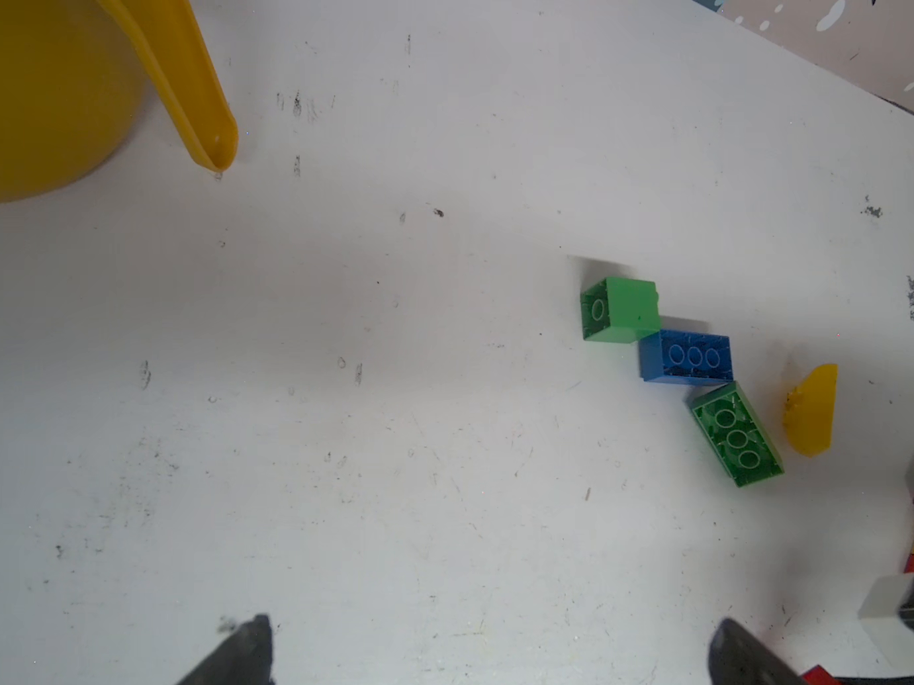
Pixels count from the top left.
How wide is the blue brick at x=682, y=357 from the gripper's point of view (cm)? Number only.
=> 3.4
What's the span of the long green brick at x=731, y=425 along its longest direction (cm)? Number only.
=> 6.9
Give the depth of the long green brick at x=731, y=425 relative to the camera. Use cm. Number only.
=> 31.0
